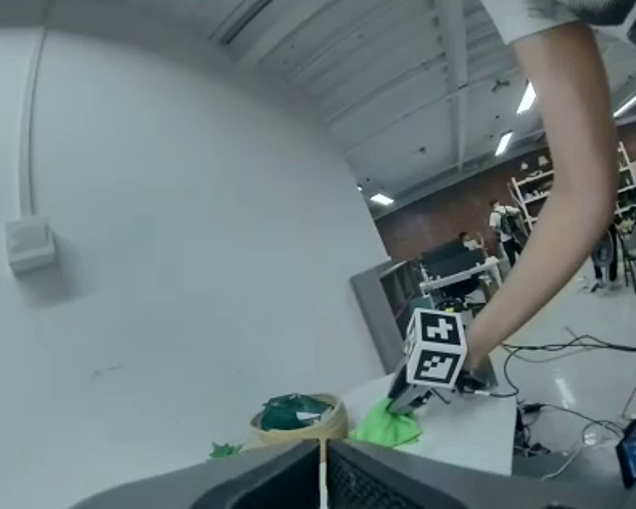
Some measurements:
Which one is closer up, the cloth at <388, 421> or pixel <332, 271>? The cloth at <388, 421>.
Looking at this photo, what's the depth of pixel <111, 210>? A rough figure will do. Its depth is about 46 cm.
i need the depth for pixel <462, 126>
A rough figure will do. 316 cm from the camera.
